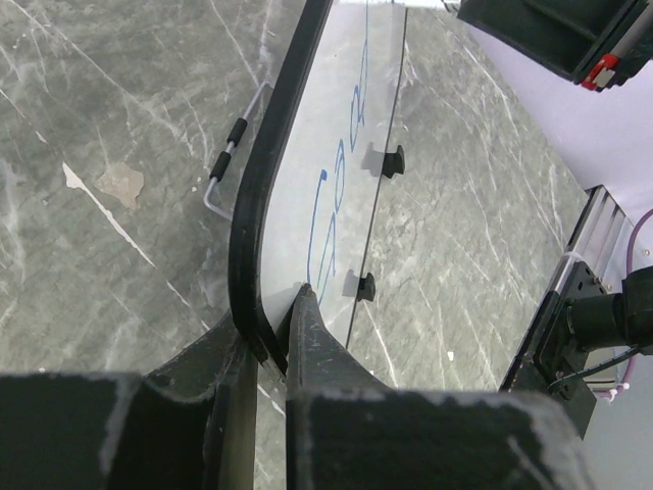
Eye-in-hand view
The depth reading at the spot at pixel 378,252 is 0.451 meters.
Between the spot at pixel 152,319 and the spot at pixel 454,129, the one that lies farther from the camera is the spot at pixel 454,129.
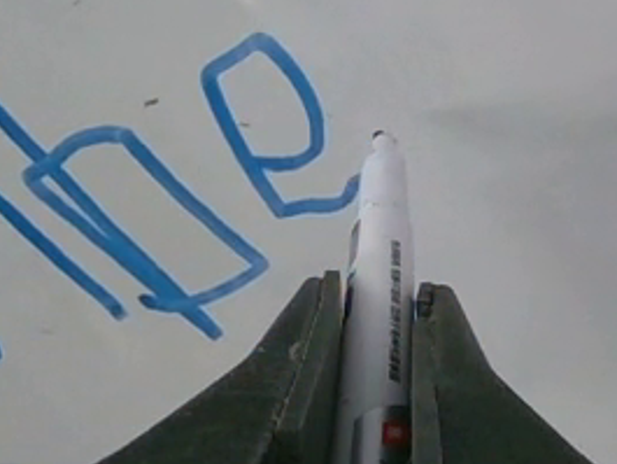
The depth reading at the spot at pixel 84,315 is 0.219 meters.
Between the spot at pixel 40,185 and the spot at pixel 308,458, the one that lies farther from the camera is the spot at pixel 40,185.
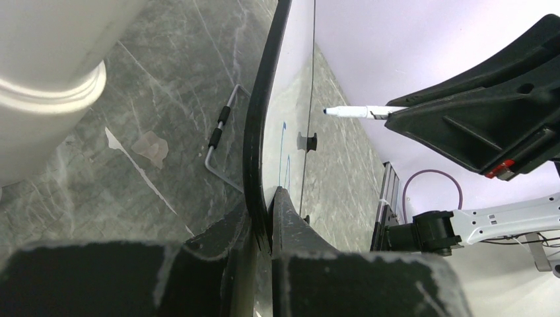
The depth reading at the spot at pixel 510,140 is 0.193 meters.
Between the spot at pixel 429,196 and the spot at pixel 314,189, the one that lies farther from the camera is the spot at pixel 429,196.
